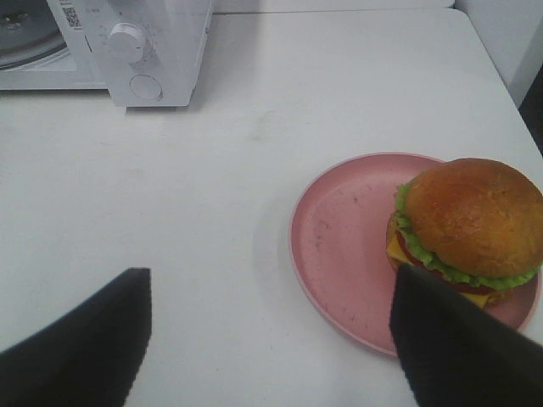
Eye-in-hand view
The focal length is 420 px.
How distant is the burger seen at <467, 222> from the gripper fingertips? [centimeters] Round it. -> 23 cm.
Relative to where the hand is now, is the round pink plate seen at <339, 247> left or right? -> The round pink plate seen at <339, 247>? right.
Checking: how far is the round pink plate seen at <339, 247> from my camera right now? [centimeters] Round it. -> Estimated at 40 cm.
